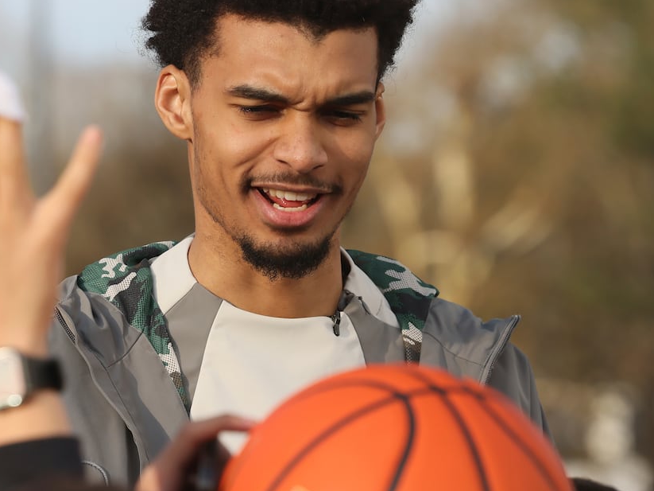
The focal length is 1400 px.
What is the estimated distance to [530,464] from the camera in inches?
88.9

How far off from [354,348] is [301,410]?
117 centimetres

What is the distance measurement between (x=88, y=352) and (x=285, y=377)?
21.0 inches

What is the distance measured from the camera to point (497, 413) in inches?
91.9

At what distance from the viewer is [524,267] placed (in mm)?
33267

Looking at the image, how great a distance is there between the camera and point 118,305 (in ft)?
10.9

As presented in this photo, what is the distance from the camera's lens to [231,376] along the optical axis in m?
3.28

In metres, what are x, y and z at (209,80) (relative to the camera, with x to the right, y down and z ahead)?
(-0.29, -0.41, 3.47)

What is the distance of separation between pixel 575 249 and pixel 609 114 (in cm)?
744

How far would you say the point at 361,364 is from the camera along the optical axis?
3.43 m

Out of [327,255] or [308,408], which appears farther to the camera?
[327,255]

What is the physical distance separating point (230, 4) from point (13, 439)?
5.59 feet

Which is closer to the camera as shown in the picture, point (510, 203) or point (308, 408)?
point (308, 408)

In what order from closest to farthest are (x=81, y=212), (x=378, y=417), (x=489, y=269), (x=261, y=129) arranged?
(x=378, y=417) → (x=261, y=129) → (x=81, y=212) → (x=489, y=269)

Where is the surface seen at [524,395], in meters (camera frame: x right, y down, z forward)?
(0.48, 0.36, 3.44)

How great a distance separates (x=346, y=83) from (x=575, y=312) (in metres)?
24.9

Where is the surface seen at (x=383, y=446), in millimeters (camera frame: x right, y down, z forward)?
(88, 314, 2194)

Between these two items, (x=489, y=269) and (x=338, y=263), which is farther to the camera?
(x=489, y=269)

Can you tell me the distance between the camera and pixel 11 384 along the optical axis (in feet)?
6.68

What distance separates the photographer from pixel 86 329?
3.12 meters

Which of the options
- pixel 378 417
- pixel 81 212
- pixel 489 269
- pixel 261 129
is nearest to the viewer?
pixel 378 417

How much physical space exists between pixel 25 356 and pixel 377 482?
568 millimetres

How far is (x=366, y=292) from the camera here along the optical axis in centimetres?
358
